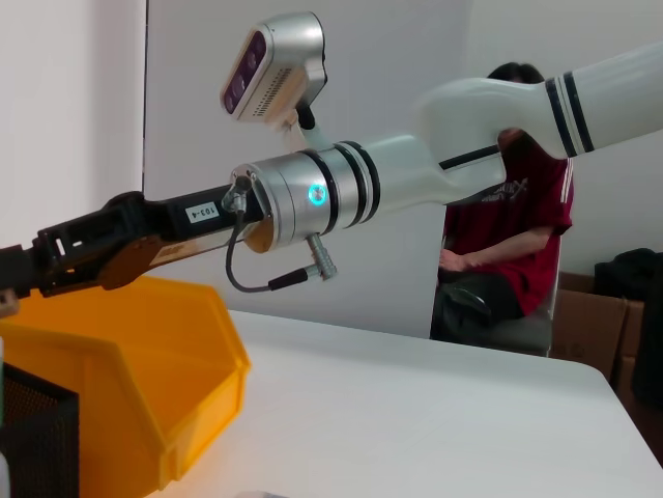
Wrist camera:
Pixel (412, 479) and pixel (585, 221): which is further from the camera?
pixel (585, 221)
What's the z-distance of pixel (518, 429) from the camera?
around 1.9 feet
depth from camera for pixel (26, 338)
around 1.3 feet
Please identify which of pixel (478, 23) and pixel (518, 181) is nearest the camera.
pixel (518, 181)
